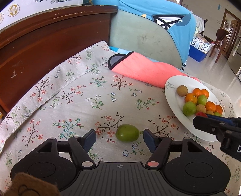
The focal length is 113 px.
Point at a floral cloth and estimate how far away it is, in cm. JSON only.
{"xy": [90, 96], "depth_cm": 22.6}
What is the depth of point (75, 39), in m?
0.259
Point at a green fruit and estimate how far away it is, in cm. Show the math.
Position in the image: (127, 132)
Edges: (116, 130), (139, 136)
Span in pixels = √((139 - 116)² + (136 - 130)²) = 24 px
Actual span ≈ 3.5 cm
Distance = focal length · actual span / span in pixels = 113 · 3.5 / 24 = 16.5 cm
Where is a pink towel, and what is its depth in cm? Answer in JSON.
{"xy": [144, 71], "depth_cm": 27.5}
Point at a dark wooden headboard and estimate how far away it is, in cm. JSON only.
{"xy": [45, 45], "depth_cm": 18.4}
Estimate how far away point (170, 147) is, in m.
0.087
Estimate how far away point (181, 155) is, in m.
0.063
